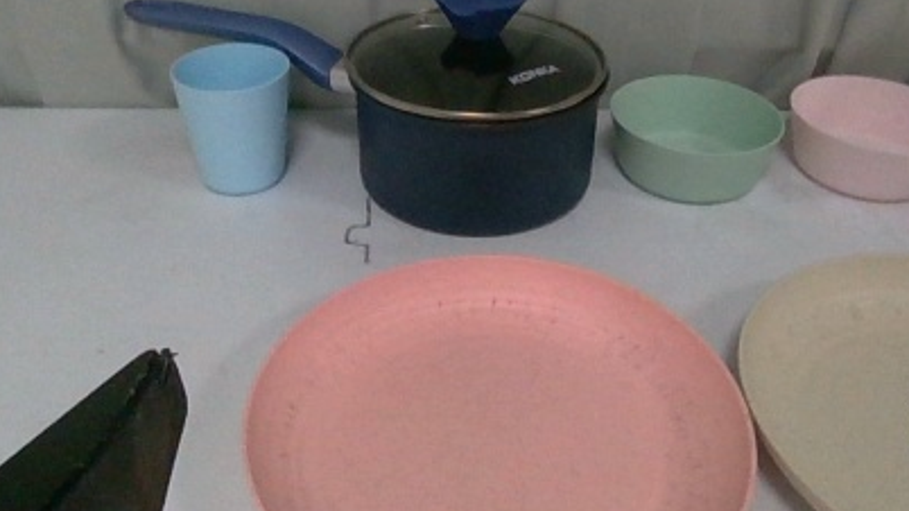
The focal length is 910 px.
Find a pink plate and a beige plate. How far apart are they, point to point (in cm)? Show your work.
Pink plate: pixel (503, 451), depth ≈ 42.5 cm
Beige plate: pixel (840, 342), depth ≈ 48.1 cm
Offset across the image ≈ 18.8 cm
Depth offset = 48.1 - 42.5 = 5.6 cm
Distance = sqrt(offset across the image^2 + depth offset^2) = sqrt(18.8^2 + 5.6^2) = 19.6 cm
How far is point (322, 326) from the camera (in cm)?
46.7
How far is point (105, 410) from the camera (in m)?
0.09
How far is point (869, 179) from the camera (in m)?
0.61
